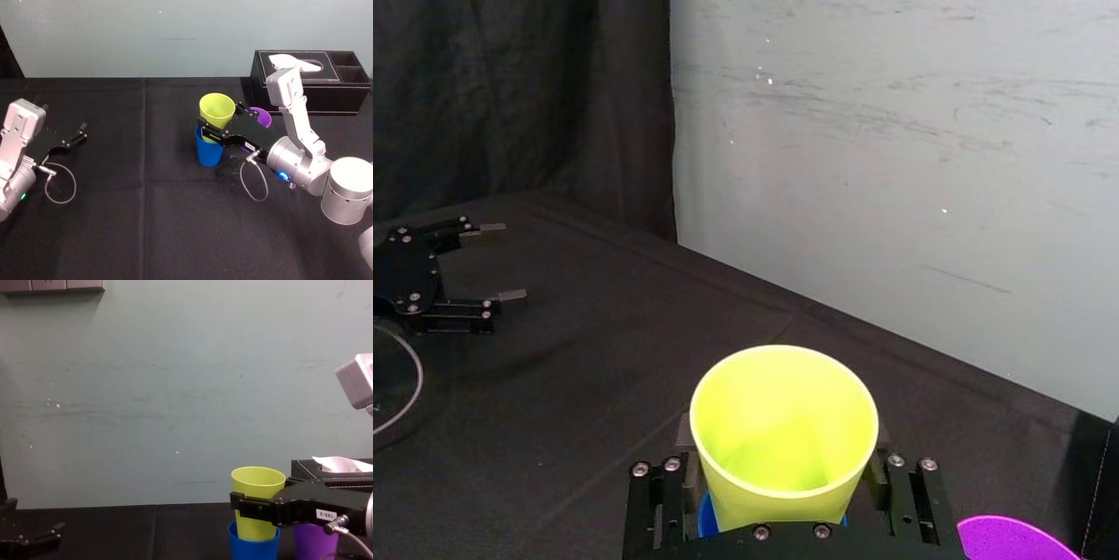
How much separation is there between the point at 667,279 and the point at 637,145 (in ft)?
1.28

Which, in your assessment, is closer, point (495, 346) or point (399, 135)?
point (495, 346)

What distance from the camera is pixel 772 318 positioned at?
0.47 metres

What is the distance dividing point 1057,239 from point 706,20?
63.5 centimetres

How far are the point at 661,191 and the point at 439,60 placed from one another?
14.45 inches

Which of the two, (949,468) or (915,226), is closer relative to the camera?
(949,468)

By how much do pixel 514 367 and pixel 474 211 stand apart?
42.9cm

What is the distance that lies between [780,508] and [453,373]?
363mm

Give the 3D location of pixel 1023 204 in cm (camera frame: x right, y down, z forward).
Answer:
(33.7, -10.3, 56.1)

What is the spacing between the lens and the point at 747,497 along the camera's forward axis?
0.14 metres

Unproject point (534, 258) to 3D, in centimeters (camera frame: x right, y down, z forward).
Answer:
(-27.3, -3.7, 57.6)

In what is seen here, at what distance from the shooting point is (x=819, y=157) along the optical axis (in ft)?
2.39

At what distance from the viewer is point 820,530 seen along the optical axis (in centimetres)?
11.8

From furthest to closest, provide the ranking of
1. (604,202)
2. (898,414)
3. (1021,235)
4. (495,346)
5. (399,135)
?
(604,202) → (399,135) → (1021,235) → (495,346) → (898,414)

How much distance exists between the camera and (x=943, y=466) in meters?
0.32

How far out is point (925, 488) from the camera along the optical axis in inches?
5.68

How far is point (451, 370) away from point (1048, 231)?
656 mm

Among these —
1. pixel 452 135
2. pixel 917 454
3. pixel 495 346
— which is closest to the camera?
pixel 917 454

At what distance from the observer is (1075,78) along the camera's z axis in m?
0.49

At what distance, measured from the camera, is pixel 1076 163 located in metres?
0.51

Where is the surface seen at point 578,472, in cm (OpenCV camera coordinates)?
(-11.5, 12.5, 30.6)

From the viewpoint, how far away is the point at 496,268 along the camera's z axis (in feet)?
1.80

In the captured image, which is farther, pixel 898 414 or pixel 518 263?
pixel 518 263
